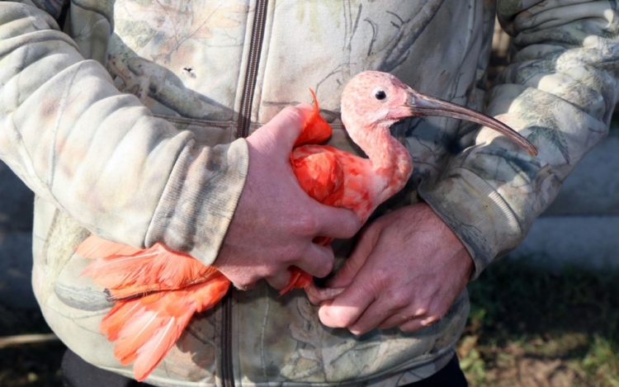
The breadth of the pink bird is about 11.4 centimetres.
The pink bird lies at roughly 81.0 centimetres from the camera.
